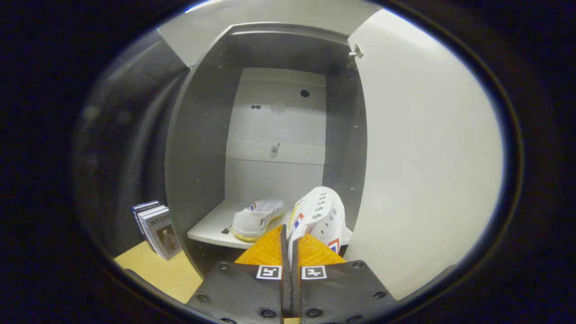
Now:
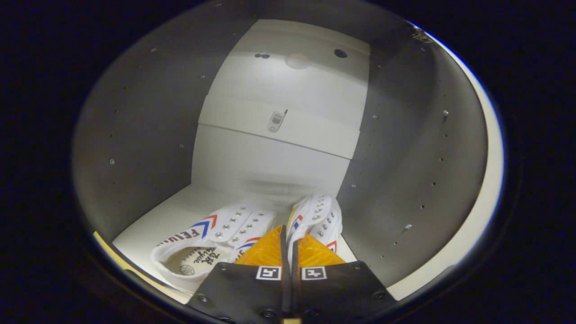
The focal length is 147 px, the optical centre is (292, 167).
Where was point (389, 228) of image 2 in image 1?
[347, 193]
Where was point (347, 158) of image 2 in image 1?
[321, 164]
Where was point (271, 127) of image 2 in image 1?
[272, 155]
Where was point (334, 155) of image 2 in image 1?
[313, 164]
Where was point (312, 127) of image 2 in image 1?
[295, 150]
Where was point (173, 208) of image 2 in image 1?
[221, 211]
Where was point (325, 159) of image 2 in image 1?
[308, 168]
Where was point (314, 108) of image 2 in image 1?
[294, 139]
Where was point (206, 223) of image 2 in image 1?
[251, 206]
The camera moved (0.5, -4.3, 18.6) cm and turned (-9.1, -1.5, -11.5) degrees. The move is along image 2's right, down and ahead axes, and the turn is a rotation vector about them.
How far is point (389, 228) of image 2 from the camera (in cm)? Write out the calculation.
Same point in image 1: (347, 193)
Lens distortion: too large to triangulate
Depth ≈ 13.9 cm
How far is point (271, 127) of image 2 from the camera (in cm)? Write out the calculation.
Same point in image 1: (272, 155)
Lens distortion: too large to triangulate
Depth ≈ 26.6 cm
